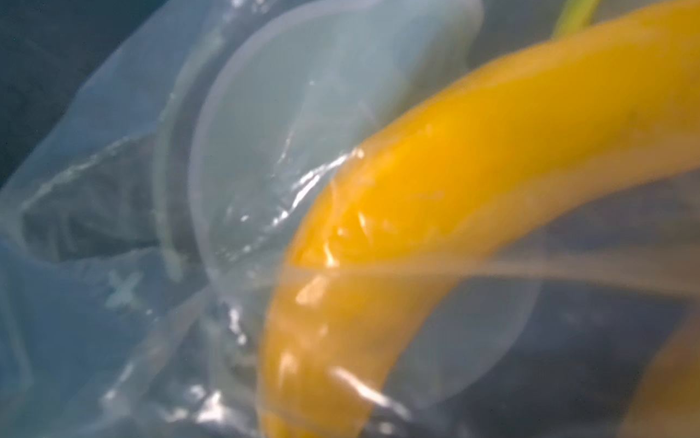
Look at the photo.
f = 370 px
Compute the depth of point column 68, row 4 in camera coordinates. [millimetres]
roughly 126 mm
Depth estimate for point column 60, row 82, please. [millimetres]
roughly 121 mm
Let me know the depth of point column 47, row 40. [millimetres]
roughly 124 mm
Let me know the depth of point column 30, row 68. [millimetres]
roughly 123 mm
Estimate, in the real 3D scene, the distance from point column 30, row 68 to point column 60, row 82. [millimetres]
roughly 15 mm
